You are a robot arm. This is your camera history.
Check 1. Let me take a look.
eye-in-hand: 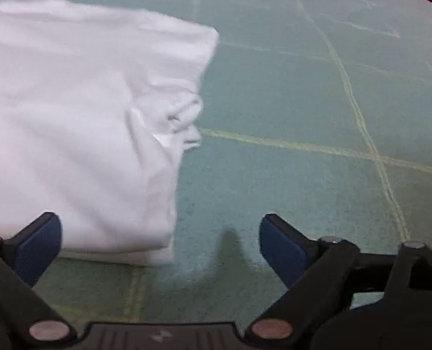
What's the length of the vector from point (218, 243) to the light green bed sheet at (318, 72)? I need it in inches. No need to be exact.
9 inches
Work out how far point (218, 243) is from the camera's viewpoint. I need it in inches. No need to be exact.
7 inches
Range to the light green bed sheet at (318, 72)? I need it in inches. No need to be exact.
14 inches
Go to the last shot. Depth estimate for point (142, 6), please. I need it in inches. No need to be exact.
16 inches
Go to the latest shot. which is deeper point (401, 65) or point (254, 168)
point (401, 65)
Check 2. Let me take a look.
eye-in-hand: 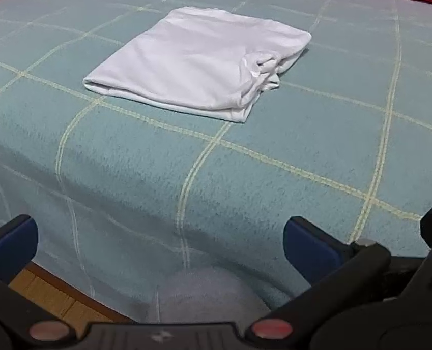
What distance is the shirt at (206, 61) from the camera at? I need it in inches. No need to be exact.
15 inches
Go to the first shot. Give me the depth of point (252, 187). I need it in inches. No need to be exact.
9 inches
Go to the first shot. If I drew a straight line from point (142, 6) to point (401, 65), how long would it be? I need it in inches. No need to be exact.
13 inches
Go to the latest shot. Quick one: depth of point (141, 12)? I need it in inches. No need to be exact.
25 inches
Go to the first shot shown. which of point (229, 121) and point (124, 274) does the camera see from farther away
point (229, 121)
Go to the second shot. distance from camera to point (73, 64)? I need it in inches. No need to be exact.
17 inches
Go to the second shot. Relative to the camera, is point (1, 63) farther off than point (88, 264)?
yes
